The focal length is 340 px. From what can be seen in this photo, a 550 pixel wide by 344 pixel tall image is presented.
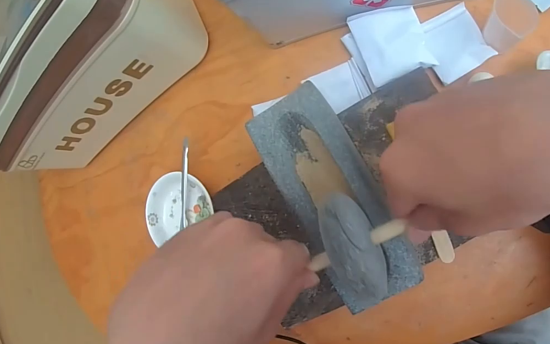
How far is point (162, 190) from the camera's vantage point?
1.223 ft

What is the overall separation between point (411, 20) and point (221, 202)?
254 mm

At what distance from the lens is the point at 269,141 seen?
24.9cm

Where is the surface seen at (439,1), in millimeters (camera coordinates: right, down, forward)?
(156, -175, 278)

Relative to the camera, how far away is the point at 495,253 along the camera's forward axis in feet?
0.861

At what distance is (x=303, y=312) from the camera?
292mm

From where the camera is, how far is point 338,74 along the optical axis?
0.314 m

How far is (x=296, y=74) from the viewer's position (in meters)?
0.337

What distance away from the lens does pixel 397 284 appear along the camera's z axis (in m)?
0.216

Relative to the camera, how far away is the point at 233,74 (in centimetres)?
36.0

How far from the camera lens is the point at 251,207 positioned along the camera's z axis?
0.309 metres

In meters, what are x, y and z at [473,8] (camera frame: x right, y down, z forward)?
(0.193, -0.174, 0.272)

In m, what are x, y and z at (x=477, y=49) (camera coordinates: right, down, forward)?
(0.183, -0.119, 0.260)

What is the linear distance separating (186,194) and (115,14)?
0.669ft
